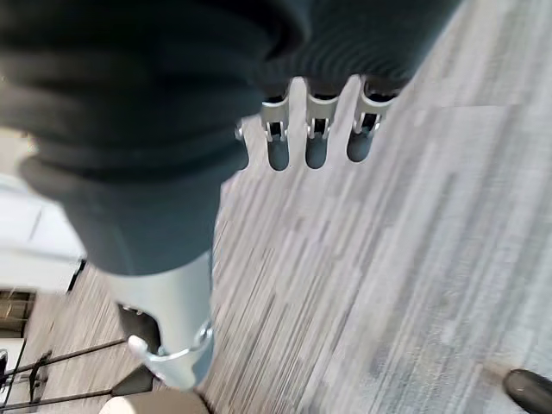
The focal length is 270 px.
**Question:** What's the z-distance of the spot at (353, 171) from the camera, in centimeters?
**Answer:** 80.4 centimetres

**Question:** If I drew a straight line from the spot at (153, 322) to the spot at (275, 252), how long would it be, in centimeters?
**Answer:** 86.3 centimetres

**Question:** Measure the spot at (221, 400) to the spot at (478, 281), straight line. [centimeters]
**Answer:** 83.7 centimetres

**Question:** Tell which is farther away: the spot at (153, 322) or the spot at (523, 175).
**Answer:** the spot at (523, 175)

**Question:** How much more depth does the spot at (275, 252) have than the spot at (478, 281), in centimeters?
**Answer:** 38.7 centimetres

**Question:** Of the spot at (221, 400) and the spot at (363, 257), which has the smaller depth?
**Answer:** the spot at (363, 257)

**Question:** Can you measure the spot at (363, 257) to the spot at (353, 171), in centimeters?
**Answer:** 25.8 centimetres

